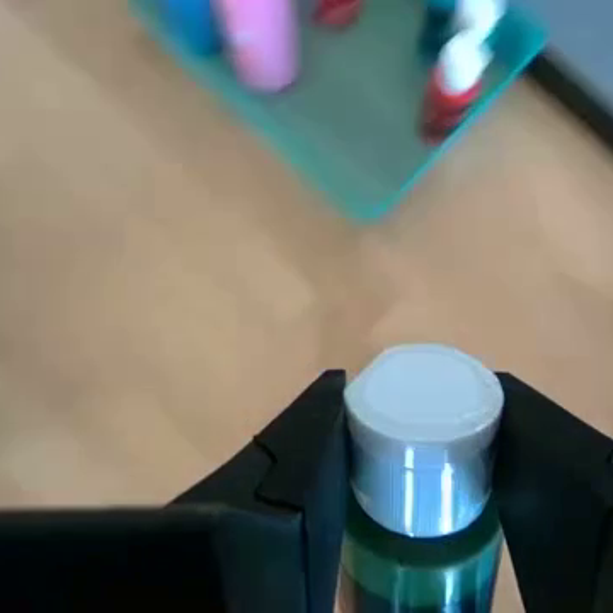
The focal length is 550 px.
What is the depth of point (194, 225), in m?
0.41
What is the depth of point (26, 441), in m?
0.38
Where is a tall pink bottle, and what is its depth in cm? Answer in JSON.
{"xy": [268, 28], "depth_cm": 34.7}
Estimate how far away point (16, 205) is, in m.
0.40
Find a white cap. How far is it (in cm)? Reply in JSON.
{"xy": [424, 397], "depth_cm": 9.0}
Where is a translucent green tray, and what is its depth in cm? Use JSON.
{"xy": [336, 121], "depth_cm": 42.8}
